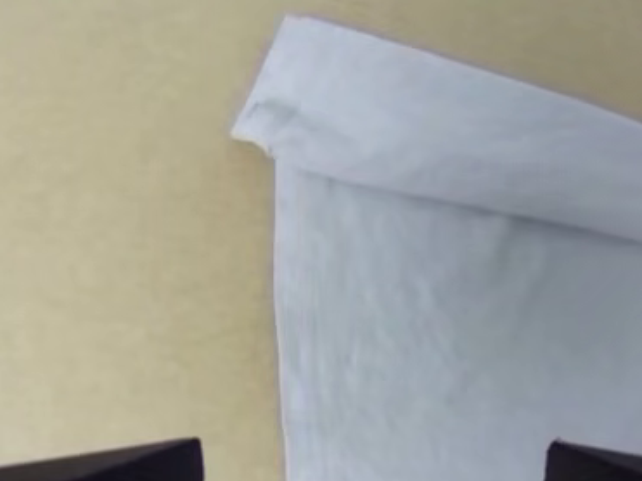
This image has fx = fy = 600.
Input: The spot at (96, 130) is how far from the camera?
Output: around 0.305 m
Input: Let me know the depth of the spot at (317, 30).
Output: around 0.362 m
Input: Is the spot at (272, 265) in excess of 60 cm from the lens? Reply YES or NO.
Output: NO
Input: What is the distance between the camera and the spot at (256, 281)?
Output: around 0.286 m
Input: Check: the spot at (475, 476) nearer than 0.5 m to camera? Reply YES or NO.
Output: YES
